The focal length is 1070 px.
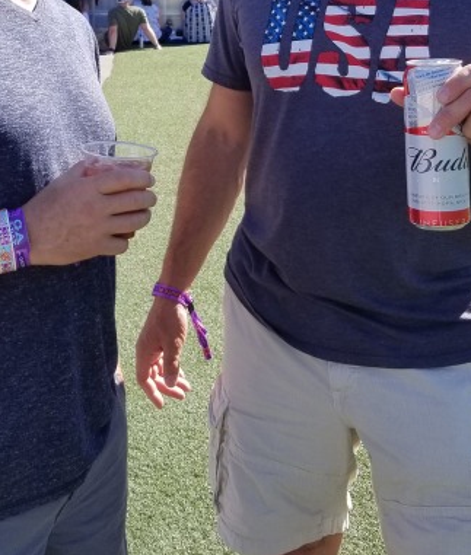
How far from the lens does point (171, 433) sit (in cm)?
360

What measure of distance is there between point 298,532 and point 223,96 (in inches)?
34.5

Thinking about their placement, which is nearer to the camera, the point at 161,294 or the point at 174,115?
the point at 161,294

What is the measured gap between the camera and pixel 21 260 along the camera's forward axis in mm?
1470

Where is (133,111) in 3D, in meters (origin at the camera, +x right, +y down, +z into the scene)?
(-0.91, -1.49, 9.49)

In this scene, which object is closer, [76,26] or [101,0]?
[76,26]

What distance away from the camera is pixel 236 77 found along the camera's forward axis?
2.19m

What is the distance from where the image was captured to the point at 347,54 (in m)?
1.91

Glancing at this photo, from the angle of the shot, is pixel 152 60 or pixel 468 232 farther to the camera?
pixel 152 60

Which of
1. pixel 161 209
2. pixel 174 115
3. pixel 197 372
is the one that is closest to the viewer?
pixel 197 372

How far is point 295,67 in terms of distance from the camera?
1958 mm

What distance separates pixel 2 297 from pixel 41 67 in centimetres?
36

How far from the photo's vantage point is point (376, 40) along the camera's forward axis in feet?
6.21

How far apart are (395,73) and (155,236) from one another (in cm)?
405

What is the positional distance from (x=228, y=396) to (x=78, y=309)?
586 mm

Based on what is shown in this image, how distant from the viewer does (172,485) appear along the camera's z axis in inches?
128

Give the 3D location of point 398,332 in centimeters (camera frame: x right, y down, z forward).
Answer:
(28, 9, 191)

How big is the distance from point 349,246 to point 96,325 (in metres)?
0.49

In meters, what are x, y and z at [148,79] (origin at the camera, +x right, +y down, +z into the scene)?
(-0.95, -2.17, 11.50)

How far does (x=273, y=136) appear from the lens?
2.01m

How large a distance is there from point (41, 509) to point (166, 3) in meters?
14.6

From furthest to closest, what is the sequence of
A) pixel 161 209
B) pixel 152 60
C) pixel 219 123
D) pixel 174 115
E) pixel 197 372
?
1. pixel 152 60
2. pixel 174 115
3. pixel 161 209
4. pixel 197 372
5. pixel 219 123

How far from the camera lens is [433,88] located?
163cm
